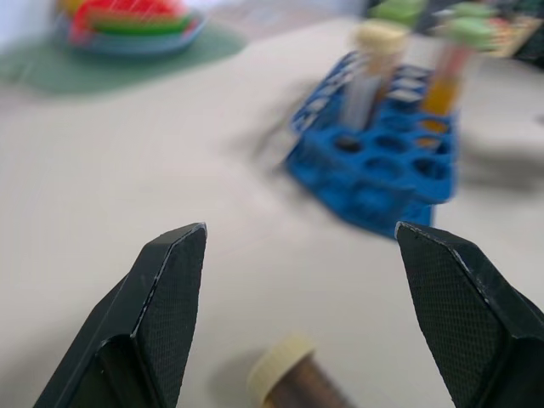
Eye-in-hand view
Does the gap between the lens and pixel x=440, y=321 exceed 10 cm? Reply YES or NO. NO
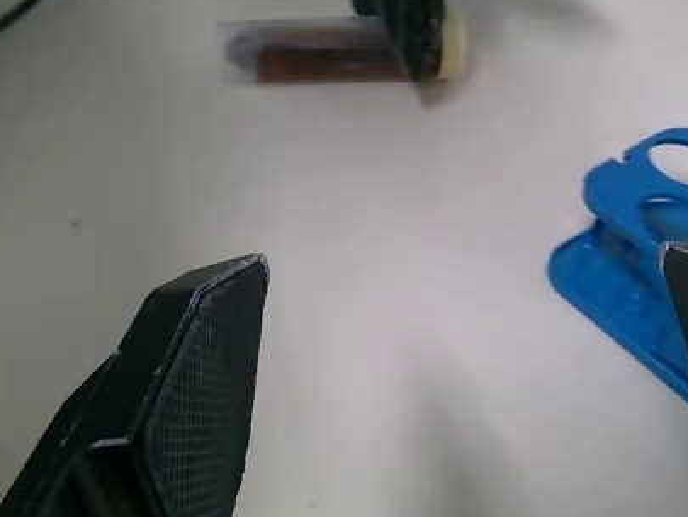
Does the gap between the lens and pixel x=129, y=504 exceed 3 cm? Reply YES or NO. YES
